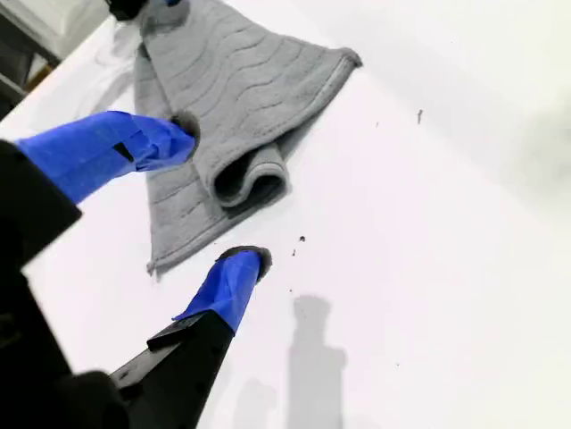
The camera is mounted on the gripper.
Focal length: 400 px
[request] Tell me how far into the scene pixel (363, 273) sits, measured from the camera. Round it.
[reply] 19 cm
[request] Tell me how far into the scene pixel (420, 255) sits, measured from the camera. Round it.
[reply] 18 cm
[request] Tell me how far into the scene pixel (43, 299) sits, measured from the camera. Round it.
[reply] 33 cm
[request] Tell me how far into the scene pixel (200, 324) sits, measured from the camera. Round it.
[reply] 10 cm
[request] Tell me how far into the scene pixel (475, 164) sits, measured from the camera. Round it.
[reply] 18 cm
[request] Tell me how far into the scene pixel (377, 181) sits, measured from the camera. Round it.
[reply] 21 cm
